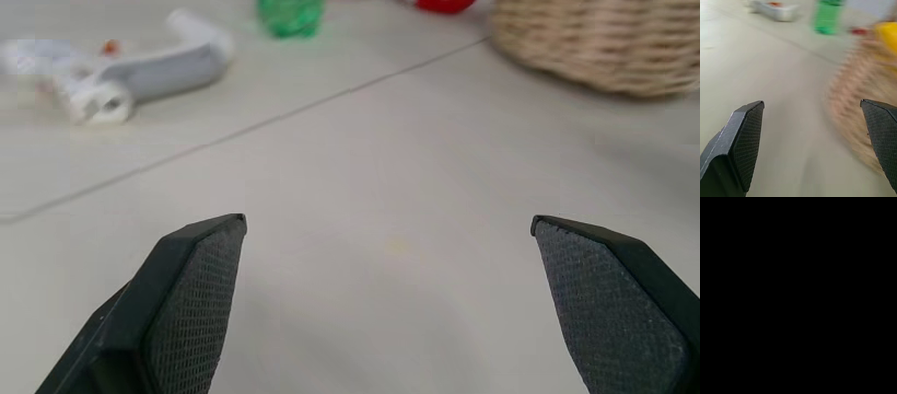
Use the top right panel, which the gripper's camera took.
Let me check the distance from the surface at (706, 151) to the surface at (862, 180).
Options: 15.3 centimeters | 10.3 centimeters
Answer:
15.3 centimeters
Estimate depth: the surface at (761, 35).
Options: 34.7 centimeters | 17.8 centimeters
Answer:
34.7 centimeters
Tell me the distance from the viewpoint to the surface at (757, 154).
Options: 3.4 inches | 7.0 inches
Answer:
3.4 inches
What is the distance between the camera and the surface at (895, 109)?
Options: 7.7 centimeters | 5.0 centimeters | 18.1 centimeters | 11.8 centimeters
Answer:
7.7 centimeters
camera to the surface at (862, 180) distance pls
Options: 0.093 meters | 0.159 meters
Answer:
0.159 meters
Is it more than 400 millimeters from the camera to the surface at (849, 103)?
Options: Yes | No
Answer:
No
